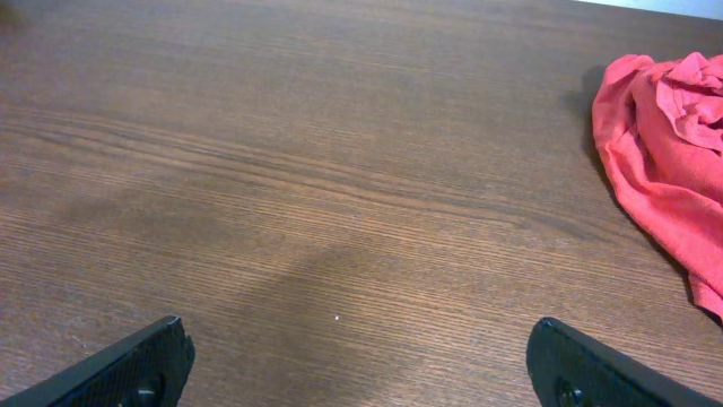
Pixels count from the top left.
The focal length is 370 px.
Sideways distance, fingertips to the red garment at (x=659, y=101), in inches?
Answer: right 8.8 inches
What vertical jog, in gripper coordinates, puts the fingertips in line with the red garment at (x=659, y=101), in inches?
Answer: up 1.1 inches
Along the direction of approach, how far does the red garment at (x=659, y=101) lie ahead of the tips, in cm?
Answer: around 20.7 centimetres
